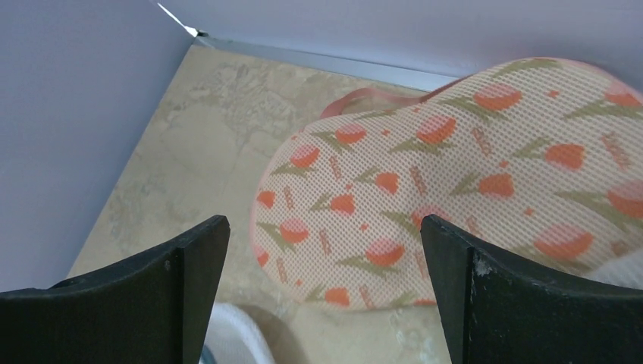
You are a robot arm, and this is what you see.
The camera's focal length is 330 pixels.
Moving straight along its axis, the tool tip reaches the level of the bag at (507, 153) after 78 millimetres.
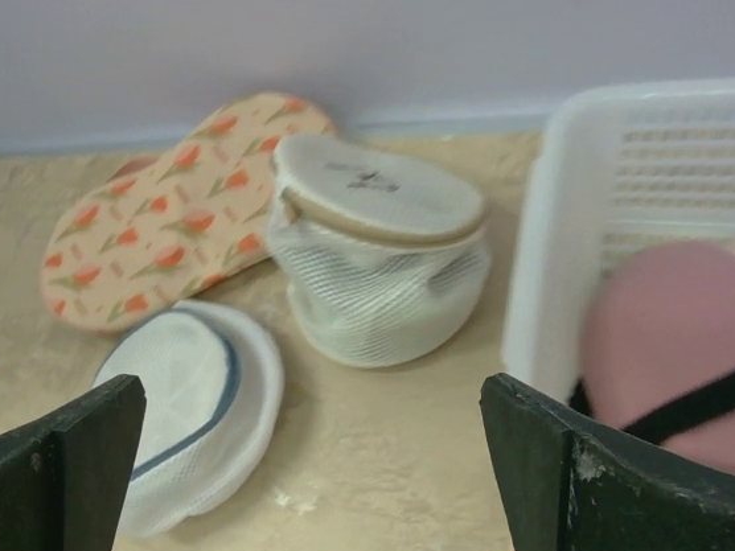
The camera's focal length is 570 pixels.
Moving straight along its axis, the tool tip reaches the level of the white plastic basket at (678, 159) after 242 millimetres.
